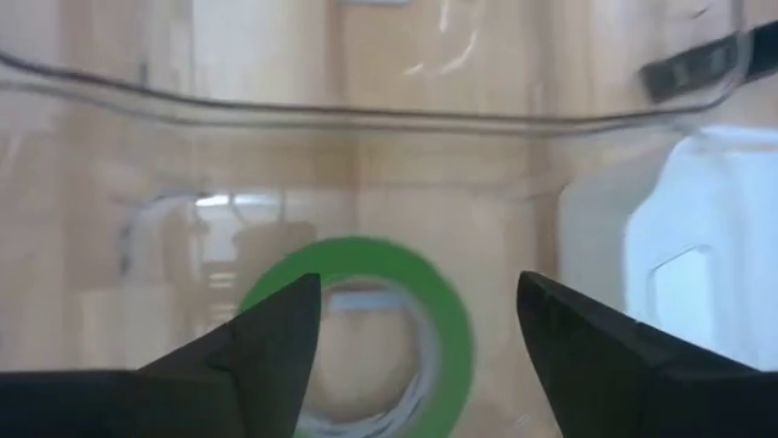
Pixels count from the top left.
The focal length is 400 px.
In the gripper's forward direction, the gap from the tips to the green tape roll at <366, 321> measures 88mm.
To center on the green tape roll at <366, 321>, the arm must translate left.
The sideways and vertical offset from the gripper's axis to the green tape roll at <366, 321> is 22mm left and 72mm down.
